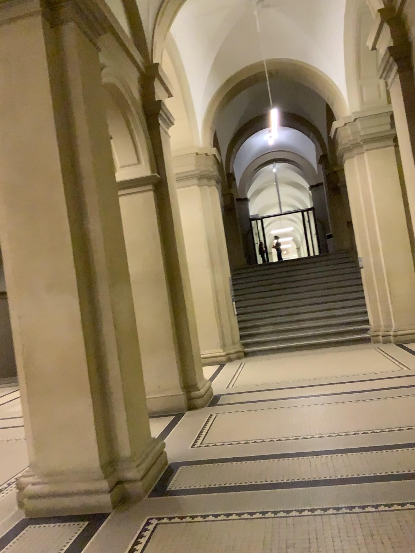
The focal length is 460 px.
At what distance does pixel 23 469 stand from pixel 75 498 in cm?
66

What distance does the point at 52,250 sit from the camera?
3672 mm

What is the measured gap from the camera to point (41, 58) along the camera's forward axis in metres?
3.73

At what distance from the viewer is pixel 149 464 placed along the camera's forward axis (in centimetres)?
380

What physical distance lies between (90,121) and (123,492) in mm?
3032

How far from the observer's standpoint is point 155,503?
3.37 m

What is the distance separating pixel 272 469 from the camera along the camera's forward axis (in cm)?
371

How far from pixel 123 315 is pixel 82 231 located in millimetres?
776

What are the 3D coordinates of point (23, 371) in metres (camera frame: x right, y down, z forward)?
(-1.47, 0.82, 3.72)

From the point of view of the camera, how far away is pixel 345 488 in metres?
3.21

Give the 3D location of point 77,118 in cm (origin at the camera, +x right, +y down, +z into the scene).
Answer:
(-108, -127, 387)

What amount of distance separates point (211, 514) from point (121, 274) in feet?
6.47

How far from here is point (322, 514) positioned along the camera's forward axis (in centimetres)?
291

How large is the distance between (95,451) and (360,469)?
203 cm

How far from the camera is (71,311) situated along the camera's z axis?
364cm

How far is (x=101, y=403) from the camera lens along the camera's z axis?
12.2 feet

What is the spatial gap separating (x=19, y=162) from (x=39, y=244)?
2.30 feet

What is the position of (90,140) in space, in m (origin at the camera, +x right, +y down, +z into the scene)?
(-0.99, -1.12, 3.96)
